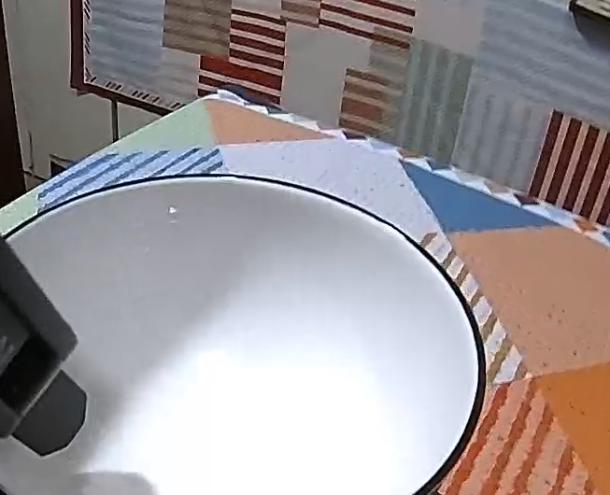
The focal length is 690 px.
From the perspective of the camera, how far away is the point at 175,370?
0.552 ft

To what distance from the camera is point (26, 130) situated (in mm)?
1762

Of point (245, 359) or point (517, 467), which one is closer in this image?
point (245, 359)

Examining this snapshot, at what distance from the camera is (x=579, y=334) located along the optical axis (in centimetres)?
36.2

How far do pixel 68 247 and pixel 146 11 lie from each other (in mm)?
1368

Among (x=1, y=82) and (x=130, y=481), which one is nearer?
(x=130, y=481)

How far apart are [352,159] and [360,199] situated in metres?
0.053

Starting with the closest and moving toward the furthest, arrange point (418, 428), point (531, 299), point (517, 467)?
point (418, 428) → point (517, 467) → point (531, 299)

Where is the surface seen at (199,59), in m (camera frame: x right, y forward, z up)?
(-0.205, 1.394, 0.388)

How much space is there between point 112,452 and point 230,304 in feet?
0.156

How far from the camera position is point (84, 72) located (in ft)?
5.122

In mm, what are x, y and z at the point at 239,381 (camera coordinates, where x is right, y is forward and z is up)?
(-16, 169, -33)

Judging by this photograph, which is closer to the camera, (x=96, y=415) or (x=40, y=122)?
(x=96, y=415)

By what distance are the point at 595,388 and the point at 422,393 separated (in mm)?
218

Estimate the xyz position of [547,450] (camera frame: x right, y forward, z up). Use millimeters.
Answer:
(111, 293, -87)

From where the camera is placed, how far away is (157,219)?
0.570ft

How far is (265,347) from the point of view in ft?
0.565

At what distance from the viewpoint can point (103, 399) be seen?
0.518 ft

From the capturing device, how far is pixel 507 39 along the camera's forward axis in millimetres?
1080

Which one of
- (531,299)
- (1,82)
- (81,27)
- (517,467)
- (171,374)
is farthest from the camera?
(81,27)

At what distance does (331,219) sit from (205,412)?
0.183ft

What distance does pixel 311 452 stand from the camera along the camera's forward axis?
0.513ft

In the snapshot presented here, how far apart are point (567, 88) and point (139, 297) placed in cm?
104.6
